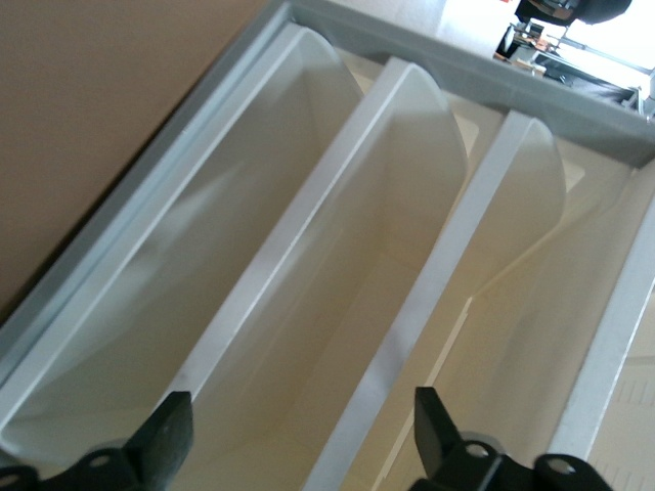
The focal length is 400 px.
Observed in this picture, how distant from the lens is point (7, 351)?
0.547 feet

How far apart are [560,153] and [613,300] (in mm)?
84

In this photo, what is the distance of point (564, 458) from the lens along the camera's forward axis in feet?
0.32

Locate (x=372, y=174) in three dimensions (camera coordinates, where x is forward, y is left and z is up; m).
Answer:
(0.235, -0.024, 0.045)

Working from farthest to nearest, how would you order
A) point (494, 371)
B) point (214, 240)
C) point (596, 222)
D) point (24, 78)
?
1. point (214, 240)
2. point (494, 371)
3. point (596, 222)
4. point (24, 78)

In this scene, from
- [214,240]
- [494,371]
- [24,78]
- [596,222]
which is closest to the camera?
[24,78]

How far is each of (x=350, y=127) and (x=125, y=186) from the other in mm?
110

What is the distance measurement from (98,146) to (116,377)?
0.449 feet

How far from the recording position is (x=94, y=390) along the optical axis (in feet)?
0.72

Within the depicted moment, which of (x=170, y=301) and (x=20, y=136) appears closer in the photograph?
(x=20, y=136)

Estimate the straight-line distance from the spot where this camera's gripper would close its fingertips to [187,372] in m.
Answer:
0.05

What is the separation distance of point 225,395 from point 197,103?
146 mm

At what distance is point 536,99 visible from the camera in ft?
0.61

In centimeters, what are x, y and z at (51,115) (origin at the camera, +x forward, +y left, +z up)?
(14.8, 10.5, 5.1)

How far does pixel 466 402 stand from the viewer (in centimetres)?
24.2

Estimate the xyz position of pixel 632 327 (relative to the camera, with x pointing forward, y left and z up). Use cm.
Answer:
(14.5, -11.2, -2.9)

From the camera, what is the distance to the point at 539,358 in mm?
179

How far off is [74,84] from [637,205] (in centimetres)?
23.5

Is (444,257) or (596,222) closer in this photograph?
(444,257)

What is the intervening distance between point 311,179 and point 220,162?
0.06 meters

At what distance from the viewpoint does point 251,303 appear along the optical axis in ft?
0.56

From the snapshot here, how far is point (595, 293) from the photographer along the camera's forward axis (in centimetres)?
16.4

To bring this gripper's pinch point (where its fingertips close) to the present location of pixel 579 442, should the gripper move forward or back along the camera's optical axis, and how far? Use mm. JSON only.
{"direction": "back", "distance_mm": 29}

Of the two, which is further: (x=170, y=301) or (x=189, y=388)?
(x=170, y=301)

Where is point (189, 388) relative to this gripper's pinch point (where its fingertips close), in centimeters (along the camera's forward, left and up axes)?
(-0.2, 4.8, 0.5)

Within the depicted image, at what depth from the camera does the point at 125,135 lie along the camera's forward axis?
0.18 meters

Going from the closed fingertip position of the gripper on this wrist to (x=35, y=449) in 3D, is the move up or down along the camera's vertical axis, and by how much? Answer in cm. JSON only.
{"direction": "down", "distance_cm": 2.8}
